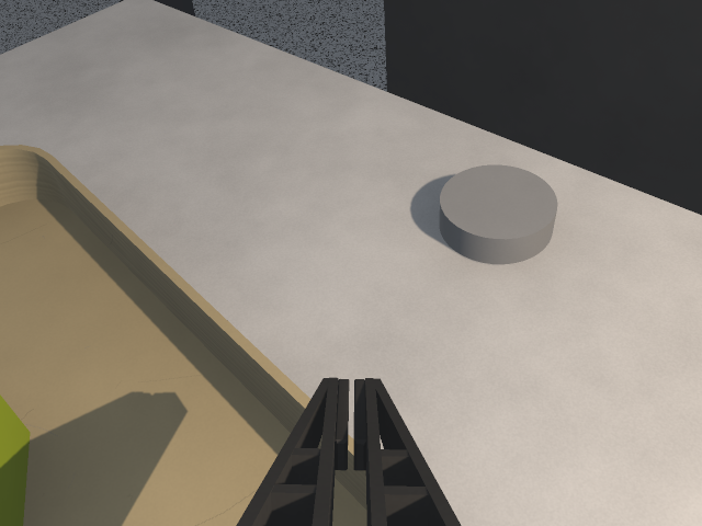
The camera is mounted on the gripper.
The cap located at (497, 214) lies at roughly 9 in from the camera.
The surface at (585, 465) lies at roughly 7 in from the camera.
The surface at (241, 389) lies at roughly 8 in from the camera.
The surface at (285, 0) lies at roughly 103 in from the camera.
The surface at (316, 151) lies at roughly 11 in from the camera.
The surface at (132, 129) lies at roughly 12 in from the camera.
The estimated distance from the surface at (241, 389) to the surface at (316, 151) is 5 in.
The surface at (83, 460) is at a depth of 7 in.
